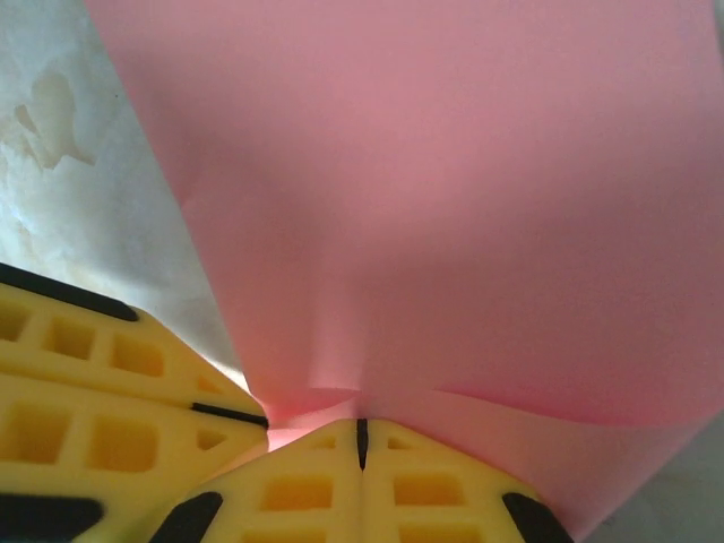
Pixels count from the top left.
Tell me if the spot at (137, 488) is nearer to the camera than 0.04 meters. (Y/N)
N.
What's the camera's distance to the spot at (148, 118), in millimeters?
Maybe 107 millimeters.
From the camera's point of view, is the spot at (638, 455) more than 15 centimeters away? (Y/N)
N.
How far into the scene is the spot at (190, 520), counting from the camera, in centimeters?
The spot at (190, 520) sits about 6 centimeters away.
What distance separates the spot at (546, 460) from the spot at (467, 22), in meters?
~0.07 meters
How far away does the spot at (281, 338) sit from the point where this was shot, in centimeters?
10 centimeters from the camera.
